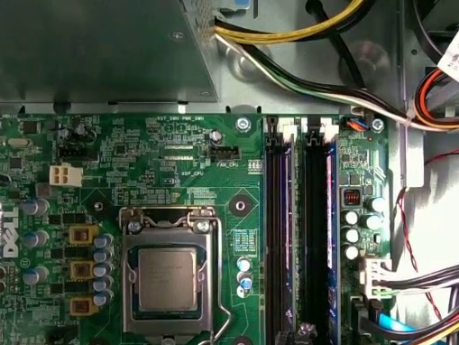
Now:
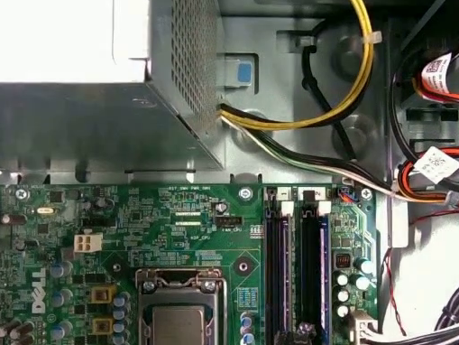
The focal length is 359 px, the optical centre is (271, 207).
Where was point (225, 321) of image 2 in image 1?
[220, 266]
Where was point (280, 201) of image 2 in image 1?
[282, 131]
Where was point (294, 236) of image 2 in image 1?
[297, 171]
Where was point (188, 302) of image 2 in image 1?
[179, 243]
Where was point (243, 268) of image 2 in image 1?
[239, 208]
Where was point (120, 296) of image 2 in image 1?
[102, 237]
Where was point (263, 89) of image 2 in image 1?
[263, 13]
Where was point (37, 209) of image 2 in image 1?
[9, 141]
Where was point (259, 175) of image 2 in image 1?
[258, 108]
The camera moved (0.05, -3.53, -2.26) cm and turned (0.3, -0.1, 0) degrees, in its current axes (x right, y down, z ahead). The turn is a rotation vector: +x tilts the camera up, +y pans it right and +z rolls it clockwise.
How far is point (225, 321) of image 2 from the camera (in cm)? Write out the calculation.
Match in image 1: (220, 266)
Lens distortion: small
With the camera's turn undone = (220, 266) rotated by (-0.3, 0.1, 0) degrees = (221, 268)
Shift in y = 268 − 321 = -53 px
Pixels from centre = 268 − 207 = 61 px
Depth = (focal length × move down − pixels from centre × move ahead) ÷ shift = (359 × (-3.53) − 61 × (-2.26)) ÷ (-53) = (-1267.27 − (-137.86)) ÷ (-53) = -1129.41 ÷ (-53) = 21.3 cm
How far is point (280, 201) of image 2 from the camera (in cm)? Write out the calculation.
Match in image 1: (282, 131)
Lens distortion: small
With the camera's turn undone = (282, 131) rotated by (-0.3, 0.1, 0) degrees = (283, 133)
Shift in y = 133 − 201 = -68 px
Pixels from centre = 133 − 207 = -74 px
Depth = (focal length × move down − pixels from centre × move ahead) ÷ shift = (359 × (-3.53) − (-74) × (-2.26)) ÷ (-68) = (-1267.27 − 167.24) ÷ (-68) = -1434.51 ÷ (-68) = 21.1 cm
